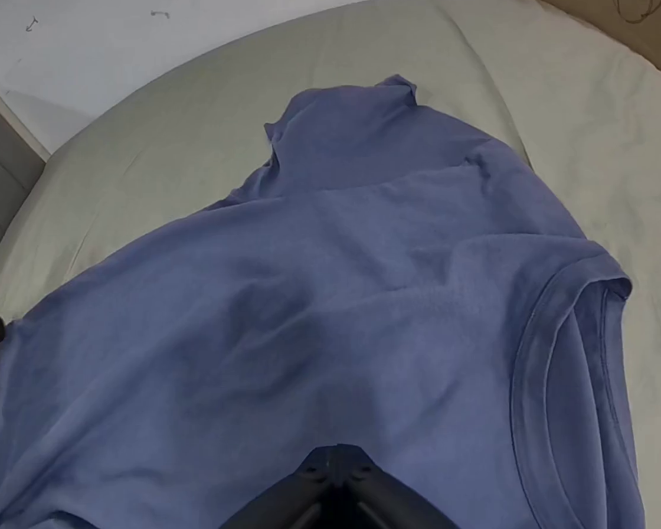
<question>Is the point at 367,380 farther from the camera than the point at 498,123, or is it the other way around?</question>
<answer>The point at 498,123</answer>
<question>How far is it from the point at 507,137 over to the point at 367,380? I need it in metres. Round it.</question>
<answer>Approximately 0.24 m</answer>
<question>What's the distance to the point at 66,146 from the camera position? I need it in metres. Round it.</question>
<answer>Approximately 0.78 m</answer>
<question>What depth would a depth sensor at the camera report for the point at 468,202? I need it in metres. Round it.</question>
<answer>Approximately 0.21 m</answer>
